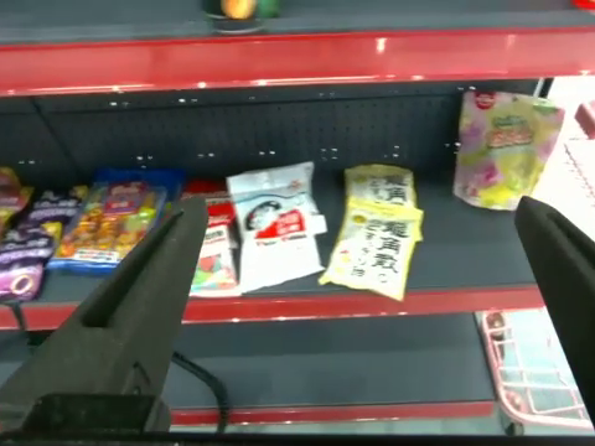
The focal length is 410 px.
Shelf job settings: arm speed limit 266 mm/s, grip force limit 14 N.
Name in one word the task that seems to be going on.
Restocking
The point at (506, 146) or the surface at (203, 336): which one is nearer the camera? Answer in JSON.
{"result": "point at (506, 146)"}
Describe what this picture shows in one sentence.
A gripper's dark jaws face a black shelf with red edges, on which several colourful snack-style packets are laid out.
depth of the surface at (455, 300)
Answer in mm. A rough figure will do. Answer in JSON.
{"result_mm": 662}
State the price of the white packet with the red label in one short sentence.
The photo doesn't show what the white packet costs, so I can't tell.
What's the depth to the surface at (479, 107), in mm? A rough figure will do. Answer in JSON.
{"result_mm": 680}
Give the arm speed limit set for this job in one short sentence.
The arm speed limit is 266 mm/s.
